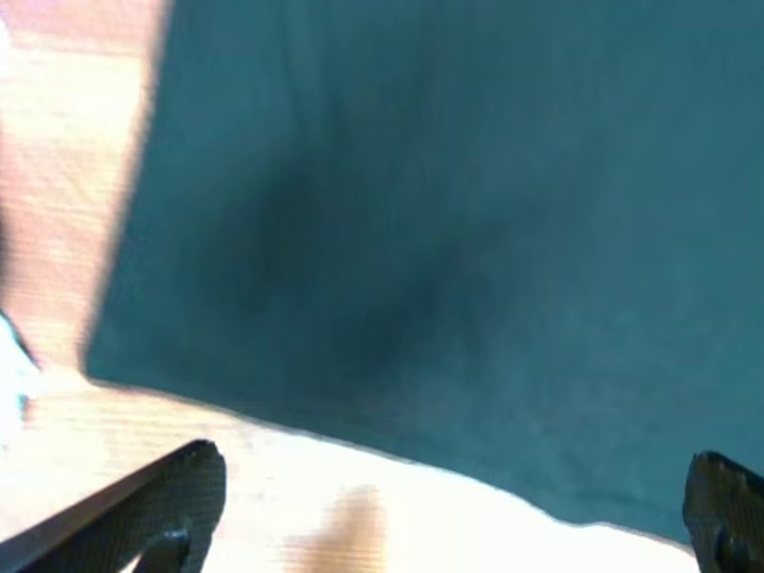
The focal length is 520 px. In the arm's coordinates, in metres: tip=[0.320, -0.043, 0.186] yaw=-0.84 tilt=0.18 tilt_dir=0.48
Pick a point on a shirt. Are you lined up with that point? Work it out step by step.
Shirt: at (553, 239)
Spot straight below the gripper: (440, 251)
Gap right in the picture ≈ 0.061 m
Gap up in the picture ≈ 0.007 m
Picture right, in the arm's axes = (cos(yaw), sin(yaw)) = (cos(-0.84), sin(-0.84)) = (0.667, -0.745)
Picture up, in the arm's axes = (-sin(yaw), cos(yaw)) = (0.745, 0.667)
Move = gap right × picture right + gap up × picture up = 0.061 × (0.667, -0.745) + 0.007 × (0.745, 0.667) = (0.046, -0.041) m
New position = tip + move = (0.320, -0.043) + (0.046, -0.041) = (0.366, -0.084) m
Distance to move = √(0.046² + (-0.041)²) = 0.062 m
Lined up (within 0.02 m)? 0.062 ≥ 0.02, so no
